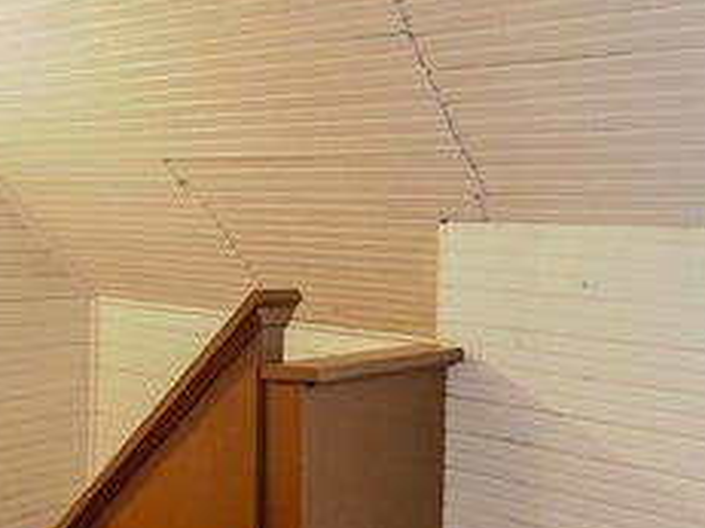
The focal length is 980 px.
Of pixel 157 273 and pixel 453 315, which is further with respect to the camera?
pixel 157 273

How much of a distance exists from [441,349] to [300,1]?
0.92m

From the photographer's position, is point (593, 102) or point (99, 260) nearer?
point (593, 102)

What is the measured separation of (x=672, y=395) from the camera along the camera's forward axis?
226 cm

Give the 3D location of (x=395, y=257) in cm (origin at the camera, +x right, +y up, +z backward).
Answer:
(11, 1, -283)

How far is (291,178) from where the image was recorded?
2745 millimetres

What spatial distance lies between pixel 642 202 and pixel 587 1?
52 centimetres

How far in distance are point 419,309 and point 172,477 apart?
3.37 feet

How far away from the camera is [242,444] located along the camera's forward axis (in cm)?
210

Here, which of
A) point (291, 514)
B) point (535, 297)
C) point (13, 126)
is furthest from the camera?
point (13, 126)

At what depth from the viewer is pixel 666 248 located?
2.28 m

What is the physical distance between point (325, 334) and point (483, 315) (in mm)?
860

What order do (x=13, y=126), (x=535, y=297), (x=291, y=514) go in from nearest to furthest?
(x=291, y=514)
(x=535, y=297)
(x=13, y=126)

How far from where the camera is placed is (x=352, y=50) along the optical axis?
2.28m

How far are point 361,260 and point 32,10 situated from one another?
1157 mm

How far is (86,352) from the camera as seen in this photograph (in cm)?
385

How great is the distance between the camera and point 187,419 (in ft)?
7.23

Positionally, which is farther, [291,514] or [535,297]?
[535,297]

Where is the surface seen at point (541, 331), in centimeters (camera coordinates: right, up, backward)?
(46, -17, -246)

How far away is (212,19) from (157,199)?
88cm

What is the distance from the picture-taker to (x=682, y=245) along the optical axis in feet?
7.41

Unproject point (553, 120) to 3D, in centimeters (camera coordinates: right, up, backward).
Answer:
(43, 31, -220)

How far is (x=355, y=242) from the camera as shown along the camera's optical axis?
2864mm
